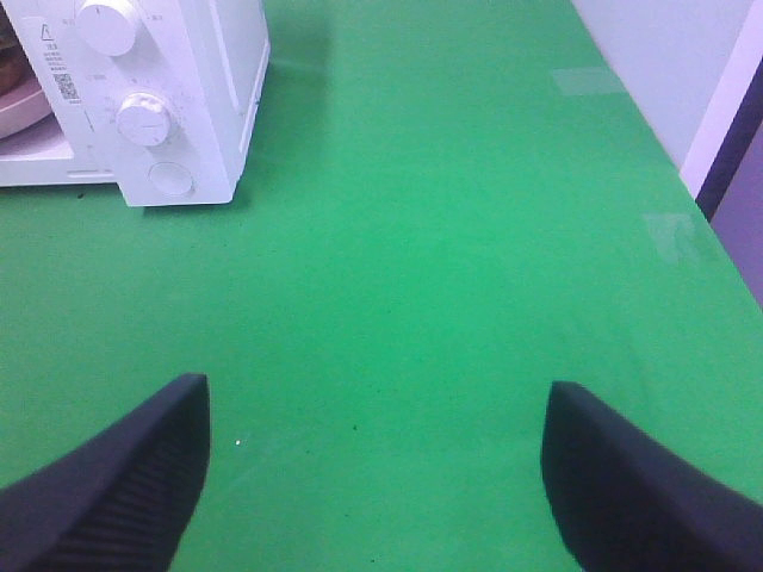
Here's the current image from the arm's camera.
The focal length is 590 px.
[request] Where do I need to move, side to side and up and down, to be pointing at the round button at (107, 24)?
a) left 6.7 inches, up 3.1 inches
b) left 6.7 inches, down 3.1 inches
c) right 6.7 inches, up 3.1 inches
d) right 6.7 inches, down 3.1 inches
[reply] a
[request] Where do I need to move, side to side and up and down, to be pointing at the microwave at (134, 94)?
a) left 6.9 inches, down 1.2 inches
b) right 6.9 inches, down 1.2 inches
c) left 6.9 inches, up 1.2 inches
d) right 6.9 inches, up 1.2 inches
[reply] c
[request] Find the distance between the microwave and the camera.
a) 35.0 inches
b) 17.4 inches
[reply] b
[request] How far forward of the tool tip is the round button at (107, 24), along the tool axis?
a) 22.4 inches
b) 12.7 inches
c) 7.2 inches
[reply] b
